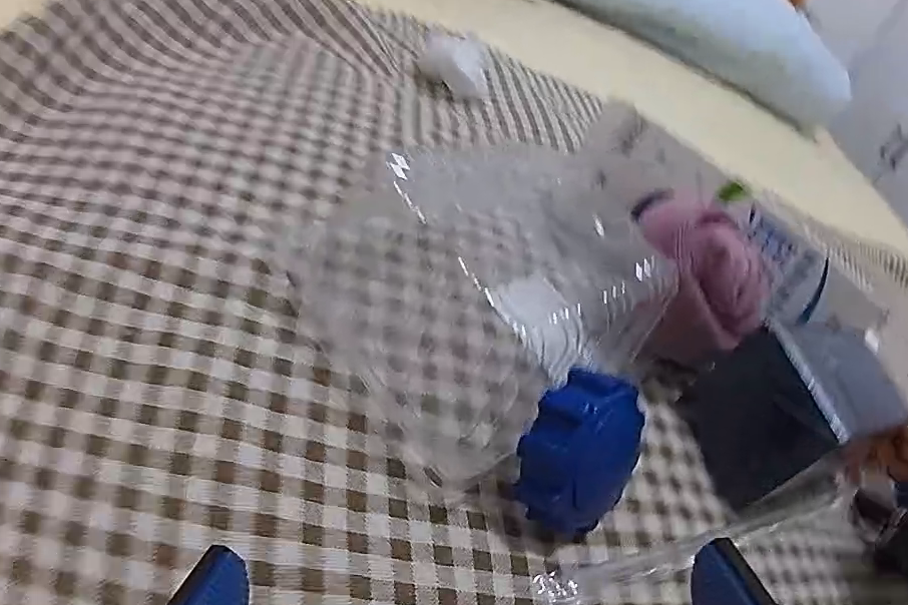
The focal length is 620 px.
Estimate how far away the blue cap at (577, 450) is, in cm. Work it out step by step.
True size ≈ 4.9 cm
Endpoints: (543, 526), (612, 377)
Size in pixels = √((612 − 543)² + (526 − 377)²) = 164 px
Distance = focal length × true size ÷ size in pixels = 620 × 4.9 ÷ 164 = 18.5 cm
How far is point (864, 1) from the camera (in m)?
1.52
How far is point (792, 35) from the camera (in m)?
1.01
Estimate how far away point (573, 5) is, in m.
0.93
